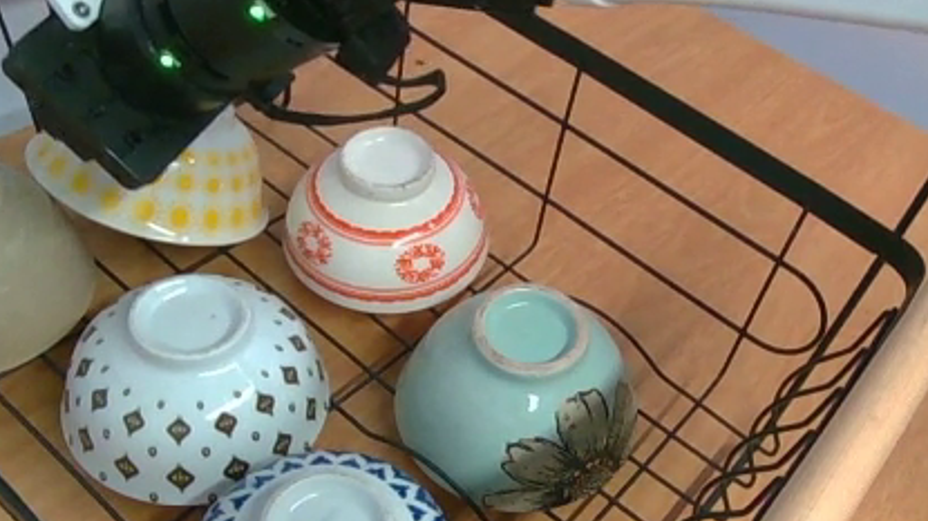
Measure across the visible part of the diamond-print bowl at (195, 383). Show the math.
True size ~ 10.9 cm
Edges: (73, 451), (302, 325)
Apparent size = sqrt((302 - 73)**2 + (451 - 325)**2) = 261 px
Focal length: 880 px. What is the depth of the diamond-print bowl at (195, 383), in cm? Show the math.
Depth = focal length * true size / apparent size = 880 * 10.9 / 261 = 36.8 cm
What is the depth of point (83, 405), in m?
0.37
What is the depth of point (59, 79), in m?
0.32
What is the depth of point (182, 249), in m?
0.49
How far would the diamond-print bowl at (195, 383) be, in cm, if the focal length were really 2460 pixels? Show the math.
Depth = focal length * true size / apparent size = 2460 * 10.9 / 261 = 102.7 cm
